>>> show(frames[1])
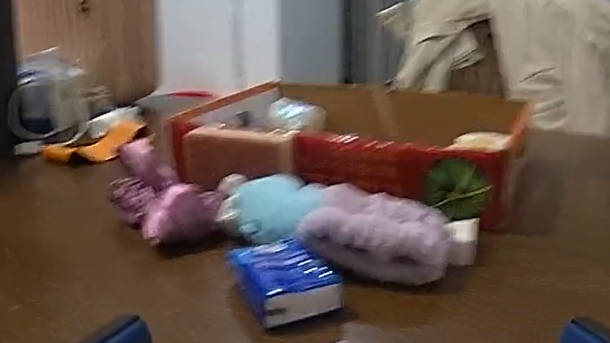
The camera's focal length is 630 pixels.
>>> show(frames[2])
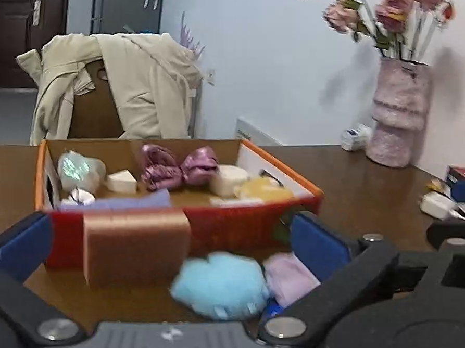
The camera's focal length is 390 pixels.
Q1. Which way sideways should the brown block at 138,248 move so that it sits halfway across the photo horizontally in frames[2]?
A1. right

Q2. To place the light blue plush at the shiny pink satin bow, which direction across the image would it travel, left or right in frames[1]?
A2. left

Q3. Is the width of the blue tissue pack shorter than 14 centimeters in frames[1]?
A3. Yes.

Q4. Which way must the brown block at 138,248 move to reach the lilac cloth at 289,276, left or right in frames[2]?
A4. right

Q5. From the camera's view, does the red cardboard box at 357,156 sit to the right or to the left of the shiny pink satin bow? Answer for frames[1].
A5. right

